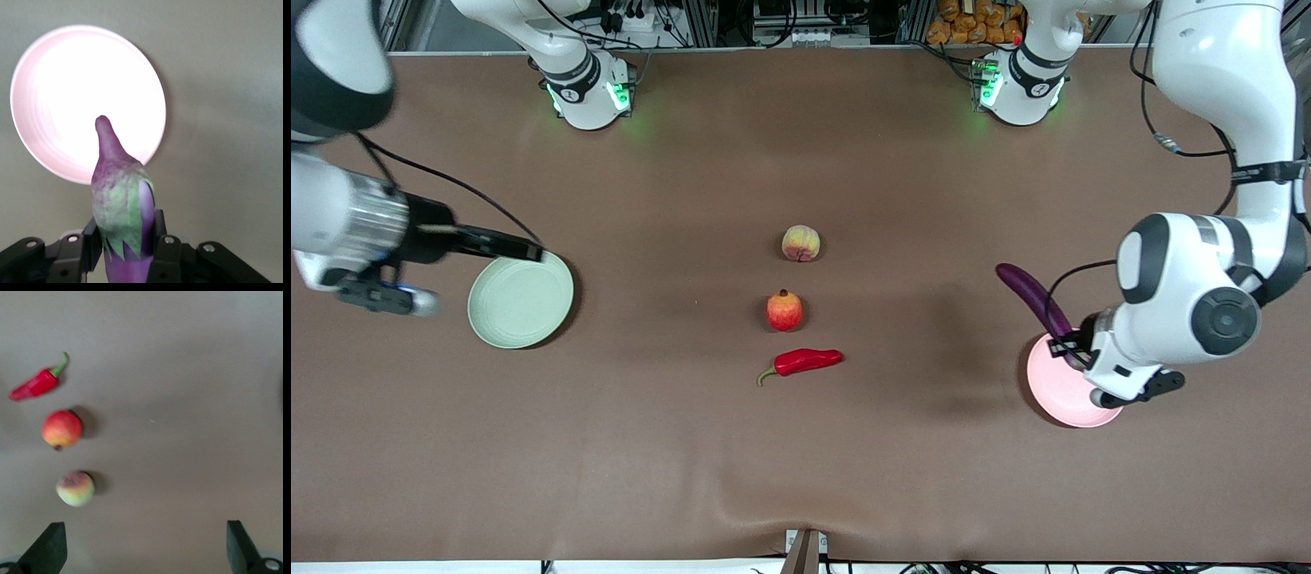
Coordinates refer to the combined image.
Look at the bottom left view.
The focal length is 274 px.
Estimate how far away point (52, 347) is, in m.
0.552
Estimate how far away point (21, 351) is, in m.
0.573
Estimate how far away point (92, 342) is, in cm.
52.9
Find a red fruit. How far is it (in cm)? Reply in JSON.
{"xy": [63, 428], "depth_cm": 54.6}
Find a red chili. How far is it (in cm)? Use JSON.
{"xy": [36, 385], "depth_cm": 55.3}
